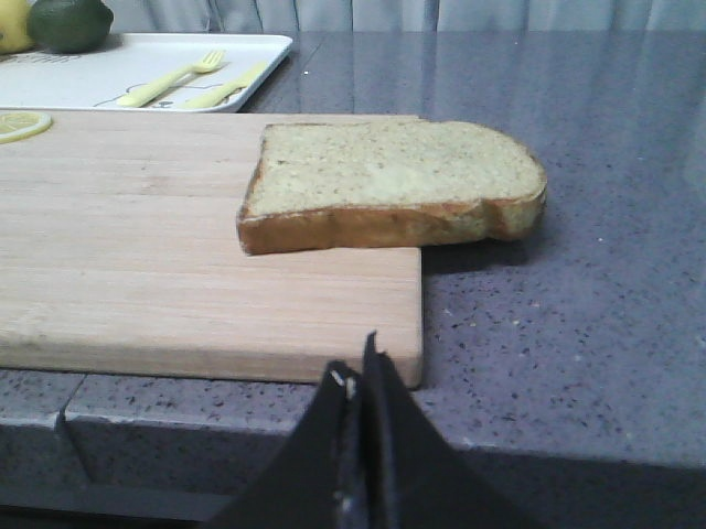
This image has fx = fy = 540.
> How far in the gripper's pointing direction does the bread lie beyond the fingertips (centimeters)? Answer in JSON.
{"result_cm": 15.3}
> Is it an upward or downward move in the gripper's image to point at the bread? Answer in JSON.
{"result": "up"}
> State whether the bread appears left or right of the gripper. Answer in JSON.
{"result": "right"}
